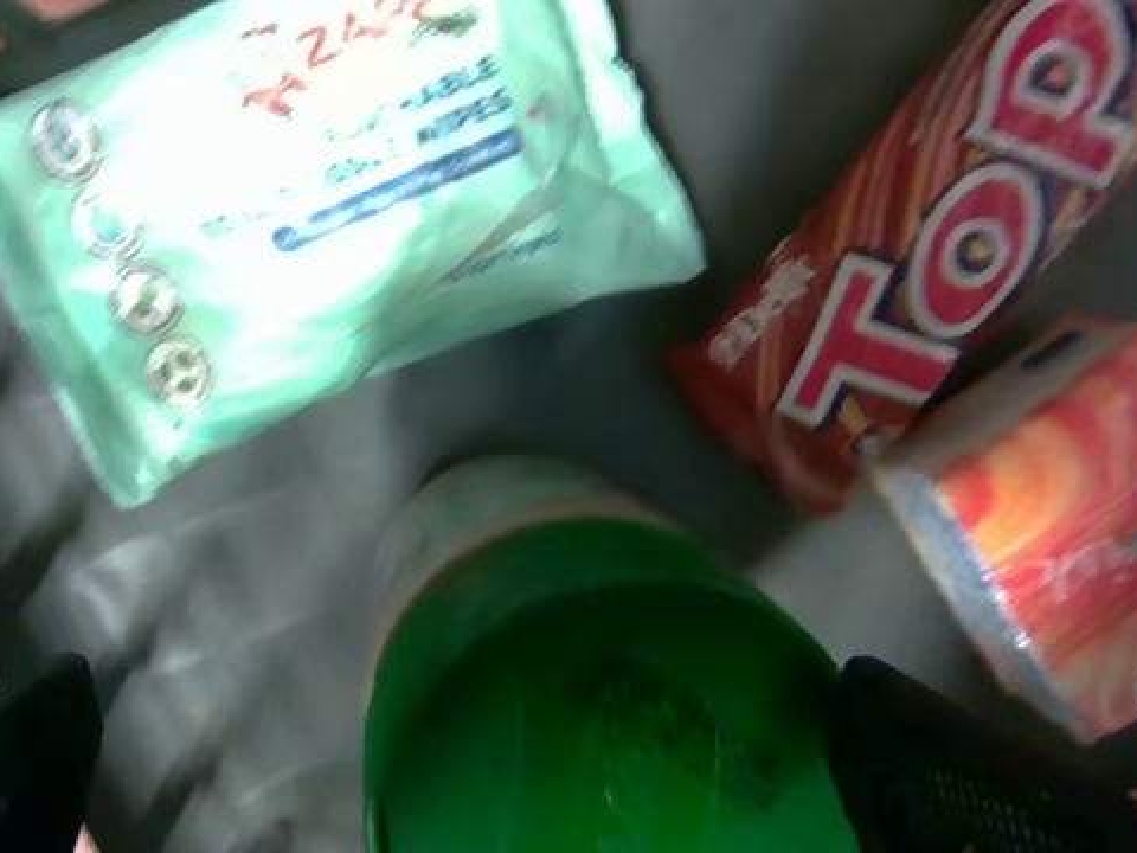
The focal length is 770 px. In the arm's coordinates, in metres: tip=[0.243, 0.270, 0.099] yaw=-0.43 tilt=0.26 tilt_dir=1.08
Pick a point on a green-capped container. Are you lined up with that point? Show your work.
Green-capped container: at (605, 697)
Where the gripper would land: (448, 699)
Offset right in the image ≈ 0.017 m
Offset up in the image ≈ 0.006 m
Image right, in the arm's axes = (cos(yaw), sin(yaw)) = (cos(-0.43), sin(-0.43)) = (0.909, -0.417)
Image up, in the arm's axes = (-sin(yaw), cos(yaw)) = (0.417, 0.909)
Move = offset right * image right + offset up * image up = 0.017 * (0.909, -0.417) + 0.006 * (0.417, 0.909) = (0.018, -0.002) m
Target = tip + move = (0.243, 0.270) + (0.018, -0.002) = (0.261, 0.268) m
Length of the move = sqrt(0.018^2 + (-0.002)^2) = 0.018 m
Lined up (within 0.02 m)? 0.018 < 0.02, so yes
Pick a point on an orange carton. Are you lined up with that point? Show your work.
Orange carton: at (1078, 522)
Where the gripper would land: (448, 699)
Offset right in the image ≈ 0.120 m
Offset up in the image ≈ 0.007 m
Image right, in the arm's axes = (cos(yaw), sin(yaw)) = (cos(-0.43), sin(-0.43)) = (0.909, -0.417)
Image up, in the arm's axes = (-sin(yaw), cos(yaw)) = (0.417, 0.909)
Move = offset right * image right + offset up * image up = 0.120 * (0.909, -0.417) + 0.007 * (0.417, 0.909) = (0.112, -0.044) m
Target = tip + move = (0.243, 0.270) + (0.112, -0.044) = (0.355, 0.226) m
Length of the move = sqrt(0.112^2 + (-0.044)^2) = 0.120 m
Lined up (within 0.02 m)? 0.120 >= 0.02, so no
